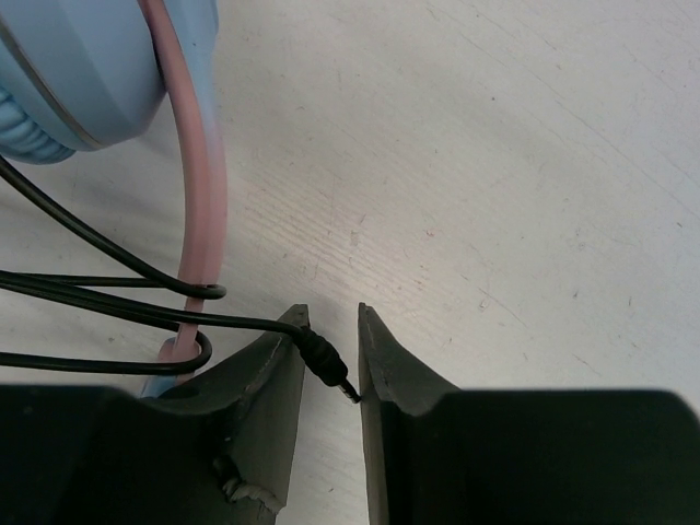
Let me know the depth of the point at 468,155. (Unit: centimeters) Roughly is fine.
19 centimeters.
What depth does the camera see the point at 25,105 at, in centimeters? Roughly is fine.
7 centimeters.
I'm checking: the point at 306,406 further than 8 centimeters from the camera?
Yes.
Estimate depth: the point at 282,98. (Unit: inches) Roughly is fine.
7 inches.
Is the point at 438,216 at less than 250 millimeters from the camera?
Yes.
